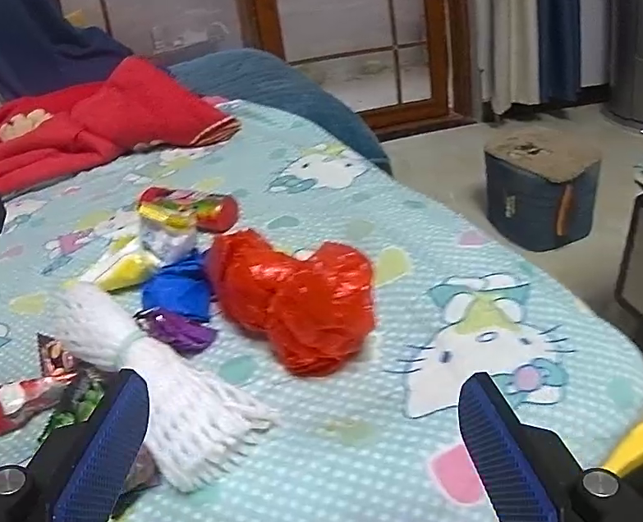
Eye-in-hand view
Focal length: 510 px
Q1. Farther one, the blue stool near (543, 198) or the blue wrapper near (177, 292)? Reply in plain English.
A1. The more distant is the blue stool.

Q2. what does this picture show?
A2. a robot gripper's view of a bed with a cartoon-print sheet, with colorful crumpled wrappers and a bundle of white netting lying on it.

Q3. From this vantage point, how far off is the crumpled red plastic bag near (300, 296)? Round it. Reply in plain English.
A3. Roughly 10 inches from the viewpoint.

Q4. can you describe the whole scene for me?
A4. a bed covered in a light teal sheet with cartoon cats on it has a pile of shiny wrappers in red, blue, purple and yellow, next to a white mesh bundle. a red blanket is bunched up at the far left, and two gripper fingers with blue pads show at the bottom. behind the bed there's a dark blue stool on the floor and a wood-framed glass door.

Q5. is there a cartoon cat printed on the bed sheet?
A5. yes, there is

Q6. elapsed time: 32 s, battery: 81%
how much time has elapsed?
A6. 32 s

